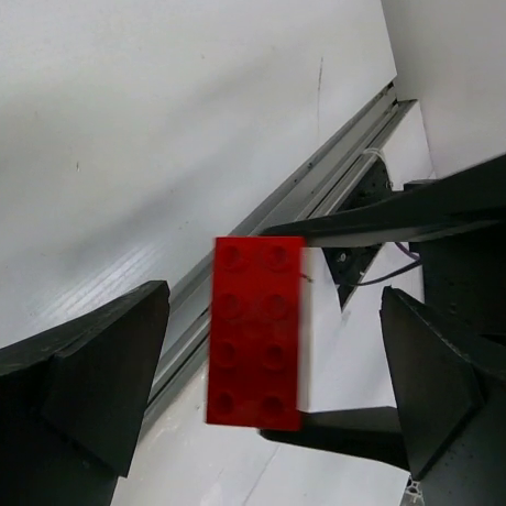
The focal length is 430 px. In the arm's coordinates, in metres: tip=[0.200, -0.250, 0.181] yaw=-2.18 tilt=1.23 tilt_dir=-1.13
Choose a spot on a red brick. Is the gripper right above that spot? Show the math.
Red brick: pixel (257, 332)
Going straight down, the gripper lands at: (271, 294)
Error right in the image ~ -0.005 m
Error up in the image ~ -0.013 m
Image right, in the arm's axes = (cos(yaw), sin(yaw)) = (cos(-2.18), sin(-2.18)) = (-0.572, -0.820)
Image up, in the arm's axes = (-sin(yaw), cos(yaw)) = (0.820, -0.572)
Move = error right * image right + error up * image up = -0.005 * (-0.572, -0.820) + (-0.013) * (0.820, -0.572) = (-0.008, 0.012) m
New position = tip + move = (0.200, -0.250) + (-0.008, 0.012) = (0.192, -0.238) m
Distance to move = sqrt((-0.008)**2 + 0.012**2) = 0.014 m
Lined up (within 0.02 m)? 0.014 < 0.02, so yes
